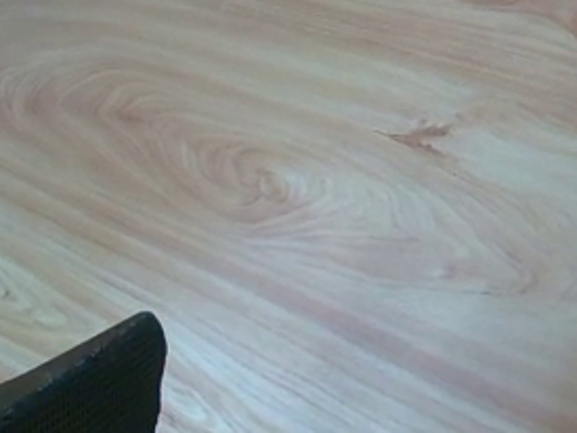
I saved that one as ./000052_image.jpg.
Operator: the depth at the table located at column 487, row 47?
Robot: about 0.301m
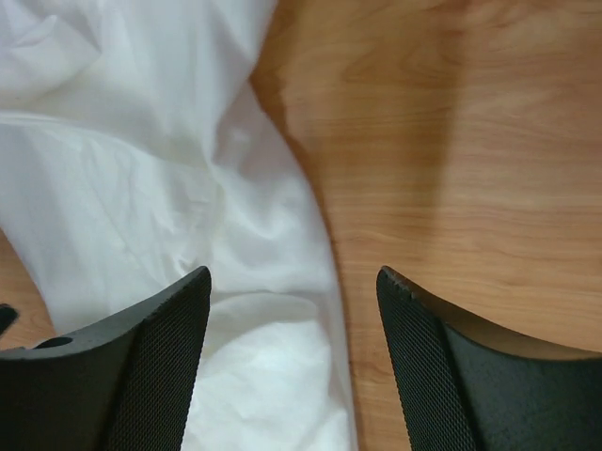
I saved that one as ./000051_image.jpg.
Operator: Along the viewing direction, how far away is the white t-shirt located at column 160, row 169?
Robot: about 0.204m
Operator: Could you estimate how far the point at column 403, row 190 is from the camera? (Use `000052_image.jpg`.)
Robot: about 0.301m
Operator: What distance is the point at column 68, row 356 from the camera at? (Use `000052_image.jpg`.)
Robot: about 0.129m
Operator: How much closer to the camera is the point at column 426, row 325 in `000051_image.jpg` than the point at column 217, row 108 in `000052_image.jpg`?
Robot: 0.256m
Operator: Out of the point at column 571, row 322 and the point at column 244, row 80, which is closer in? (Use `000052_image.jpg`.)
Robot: the point at column 571, row 322
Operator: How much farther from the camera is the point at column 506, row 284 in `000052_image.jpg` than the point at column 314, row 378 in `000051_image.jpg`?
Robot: 0.045m
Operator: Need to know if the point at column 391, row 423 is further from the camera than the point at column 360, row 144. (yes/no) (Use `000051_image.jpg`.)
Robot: yes
